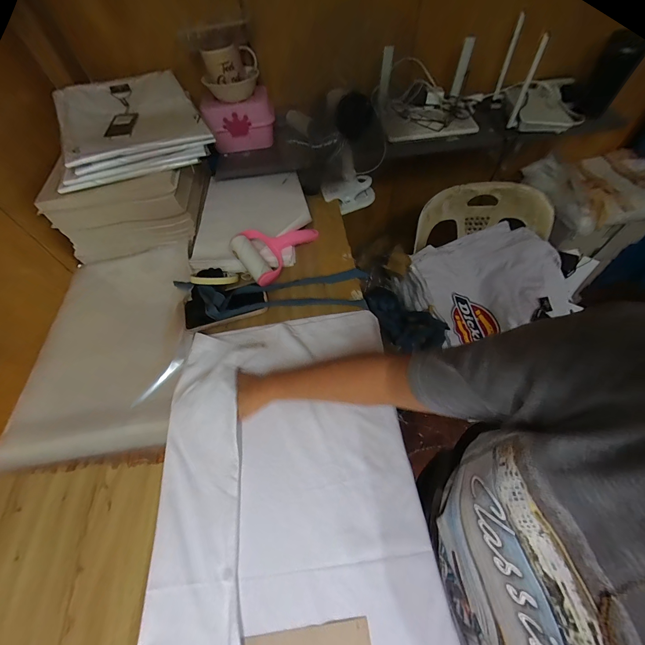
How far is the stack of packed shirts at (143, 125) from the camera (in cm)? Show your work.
Edges: (63, 172), (214, 139)
True size ≈ 32.8 cm
Size in the image = √((214 − 63)² + (172 − 139)²) = 155 px
Focal length ≈ 300 px
Depth = focal length × true size ÷ size in the image = 300 × 32.8 ÷ 155 = 63.5 cm
